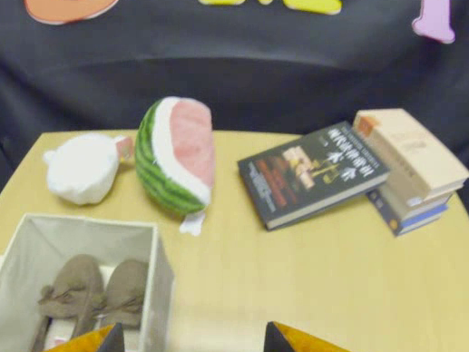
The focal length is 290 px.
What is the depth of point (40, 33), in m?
0.586
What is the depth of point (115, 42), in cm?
63.3
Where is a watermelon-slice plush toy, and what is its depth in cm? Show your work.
Position in the image: (176, 134)
Edges: (135, 166), (214, 166)
Size in pixels = 214 - 135 = 79 px
Physical size ≈ 13.8 cm
Distance = focal length * physical size / size in pixels = 290 * 13.8 / 79 = 50.7 cm
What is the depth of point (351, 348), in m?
0.347
